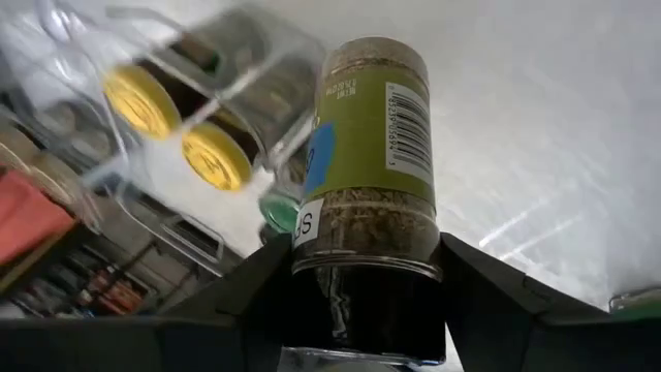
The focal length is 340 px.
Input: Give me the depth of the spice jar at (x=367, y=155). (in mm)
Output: Looks like 93 mm.
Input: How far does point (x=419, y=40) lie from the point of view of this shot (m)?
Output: 0.208 m.
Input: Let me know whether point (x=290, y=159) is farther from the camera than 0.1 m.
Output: yes
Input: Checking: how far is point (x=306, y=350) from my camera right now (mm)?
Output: Its depth is about 79 mm.
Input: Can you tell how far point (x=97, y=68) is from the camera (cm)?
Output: Point (x=97, y=68) sits about 40.3 cm away.
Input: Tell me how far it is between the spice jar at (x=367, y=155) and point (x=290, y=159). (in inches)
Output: They're about 5.3 in apart.
